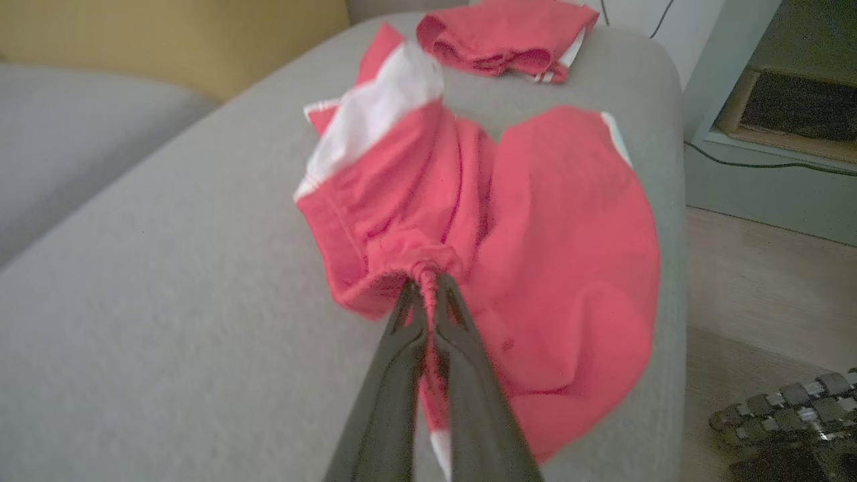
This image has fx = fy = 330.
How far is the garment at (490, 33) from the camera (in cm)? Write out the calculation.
Real size ≈ 18.4 cm
Edges: (418, 25), (581, 45)
Size in pixels = √((581 - 418)² + (45 - 25)²) = 164 px
Depth = focal length × real size / size in pixels = 330 × 18.4 / 164 = 37.0 cm
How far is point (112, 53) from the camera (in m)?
0.672
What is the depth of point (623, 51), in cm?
39.5
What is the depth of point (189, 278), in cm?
19.7
